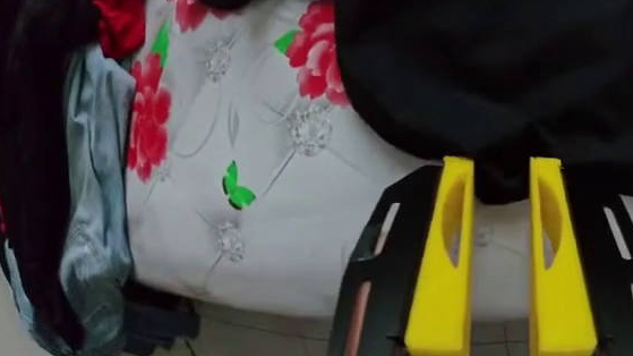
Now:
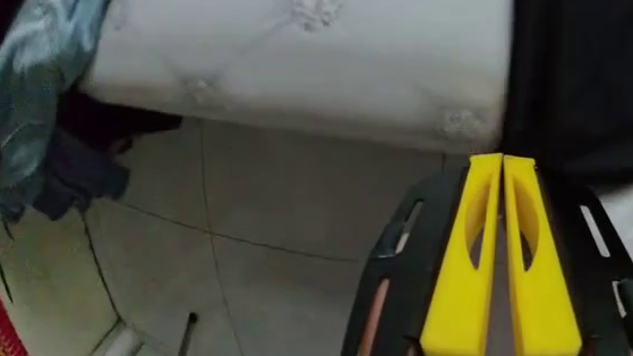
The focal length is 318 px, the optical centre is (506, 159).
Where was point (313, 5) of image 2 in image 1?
[229, 242]
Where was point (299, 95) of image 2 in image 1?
[251, 302]
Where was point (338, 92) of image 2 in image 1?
[270, 300]
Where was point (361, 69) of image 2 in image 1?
[275, 284]
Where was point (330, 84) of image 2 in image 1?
[263, 295]
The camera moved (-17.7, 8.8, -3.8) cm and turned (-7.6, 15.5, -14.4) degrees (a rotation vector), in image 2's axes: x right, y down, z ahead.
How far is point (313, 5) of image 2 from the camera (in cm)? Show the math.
Same point in image 1: (229, 242)
Lens distortion: too large to triangulate
Estimated depth ≈ 18.6 cm
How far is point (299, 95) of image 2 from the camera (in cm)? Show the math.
Same point in image 1: (251, 302)
Lens distortion: too large to triangulate
Estimated depth ≈ 20.7 cm
